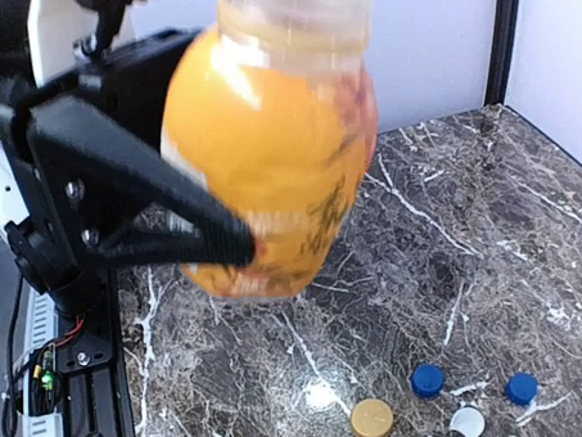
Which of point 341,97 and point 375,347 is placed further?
point 375,347

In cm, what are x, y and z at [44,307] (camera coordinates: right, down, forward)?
(-31.1, 11.1, 48.8)

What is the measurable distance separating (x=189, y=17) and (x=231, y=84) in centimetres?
49.1

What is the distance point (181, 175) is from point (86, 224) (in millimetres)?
45

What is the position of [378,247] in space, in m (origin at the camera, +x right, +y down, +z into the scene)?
(0.105, 0.034, 0.521)

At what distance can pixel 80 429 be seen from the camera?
37.4 centimetres

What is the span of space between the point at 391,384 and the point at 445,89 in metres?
0.562

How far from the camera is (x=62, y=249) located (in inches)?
5.94

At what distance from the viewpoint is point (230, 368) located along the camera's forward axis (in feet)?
1.380

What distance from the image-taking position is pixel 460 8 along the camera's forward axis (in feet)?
2.149

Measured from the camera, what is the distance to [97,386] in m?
0.410

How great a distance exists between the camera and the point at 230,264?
0.447ft

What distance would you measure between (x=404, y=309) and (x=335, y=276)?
0.087 metres

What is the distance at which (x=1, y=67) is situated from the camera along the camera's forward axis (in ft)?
0.572

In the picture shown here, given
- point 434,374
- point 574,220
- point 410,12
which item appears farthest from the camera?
point 410,12

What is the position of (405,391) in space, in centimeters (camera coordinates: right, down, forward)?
(11.0, 16.2, 38.6)

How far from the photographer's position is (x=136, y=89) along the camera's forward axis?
162 millimetres

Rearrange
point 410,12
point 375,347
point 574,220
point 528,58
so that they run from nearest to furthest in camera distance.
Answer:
point 375,347 < point 574,220 < point 410,12 < point 528,58

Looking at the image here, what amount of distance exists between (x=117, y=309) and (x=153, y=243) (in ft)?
1.290

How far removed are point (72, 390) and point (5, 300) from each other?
196 mm

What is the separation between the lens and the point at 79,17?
0.140 meters

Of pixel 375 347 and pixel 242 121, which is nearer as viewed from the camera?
pixel 242 121

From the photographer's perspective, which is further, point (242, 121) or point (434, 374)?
point (434, 374)
